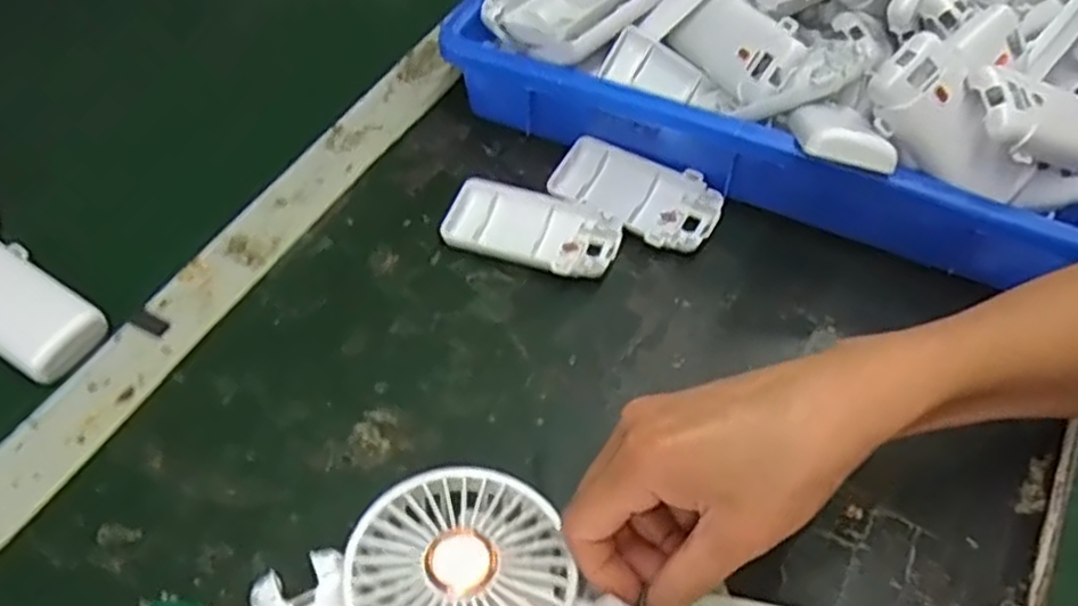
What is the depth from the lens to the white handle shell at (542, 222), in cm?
44.7
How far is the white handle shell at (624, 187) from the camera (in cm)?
46.0
